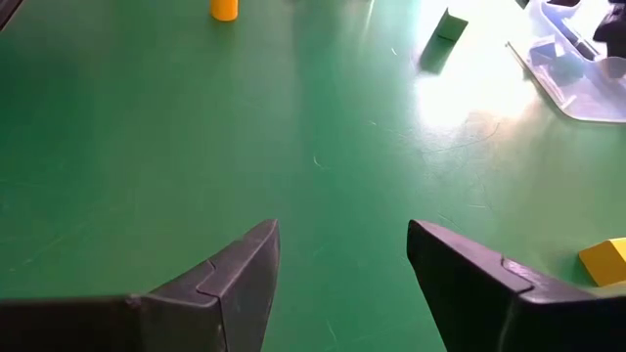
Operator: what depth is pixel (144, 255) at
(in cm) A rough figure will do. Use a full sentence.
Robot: Along the camera's viewing axis, pixel (144, 255) is 20 cm out.
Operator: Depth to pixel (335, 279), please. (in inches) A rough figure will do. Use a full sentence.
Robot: Looking through the camera, pixel (335, 279) is about 9 in away.
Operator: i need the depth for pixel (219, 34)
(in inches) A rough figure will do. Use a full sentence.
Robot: The distance between the lens and pixel (219, 34) is 14 in.
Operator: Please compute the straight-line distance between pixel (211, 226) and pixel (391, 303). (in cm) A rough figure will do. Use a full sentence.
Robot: In the real scene, pixel (211, 226) and pixel (391, 303) are separated by 13 cm, point to point.
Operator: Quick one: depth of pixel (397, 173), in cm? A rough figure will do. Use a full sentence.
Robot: Relative to the camera, pixel (397, 173) sits at a depth of 29 cm.
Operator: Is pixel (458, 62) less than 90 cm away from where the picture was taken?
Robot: Yes
